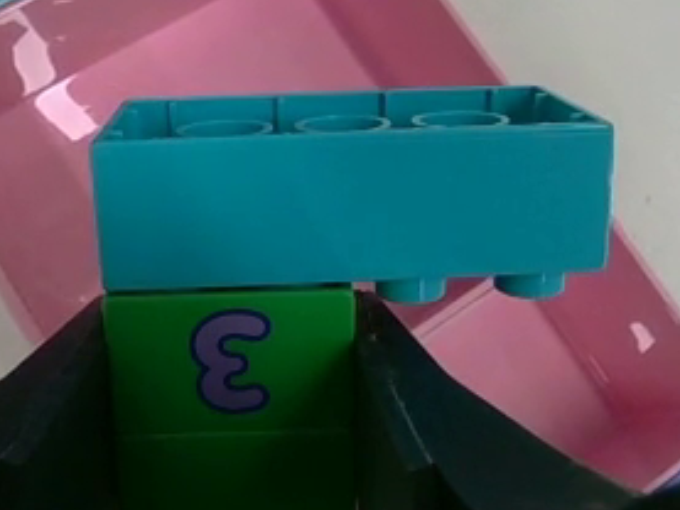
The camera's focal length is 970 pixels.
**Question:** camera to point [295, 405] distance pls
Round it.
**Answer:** 13 cm or so.

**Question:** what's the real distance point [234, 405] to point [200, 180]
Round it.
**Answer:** It comes to 3 cm.

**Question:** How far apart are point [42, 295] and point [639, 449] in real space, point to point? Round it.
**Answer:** That's roughly 20 cm.

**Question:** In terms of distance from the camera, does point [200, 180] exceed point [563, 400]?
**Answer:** No

